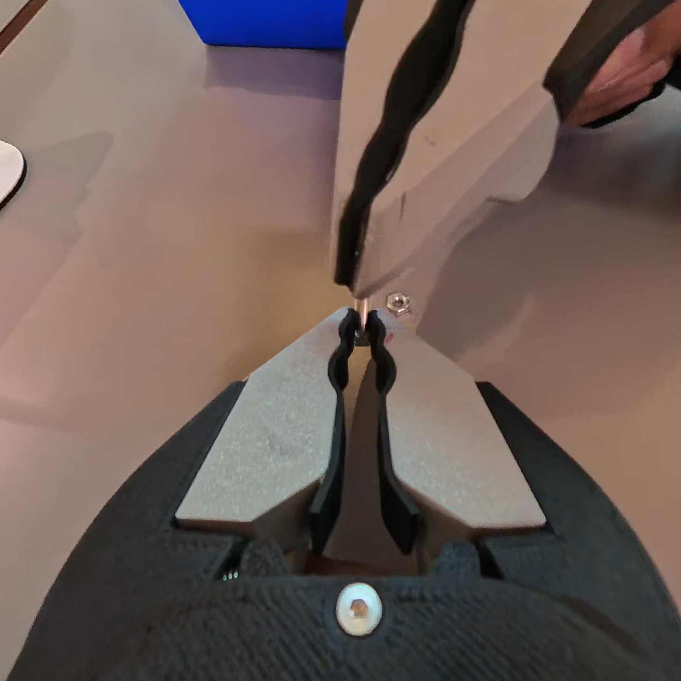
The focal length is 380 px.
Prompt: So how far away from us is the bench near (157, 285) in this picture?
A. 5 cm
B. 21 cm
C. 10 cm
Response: B.

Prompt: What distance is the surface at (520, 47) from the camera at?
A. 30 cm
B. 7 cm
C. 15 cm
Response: B.

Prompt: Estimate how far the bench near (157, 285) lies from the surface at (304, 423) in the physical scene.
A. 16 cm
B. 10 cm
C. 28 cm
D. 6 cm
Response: A.

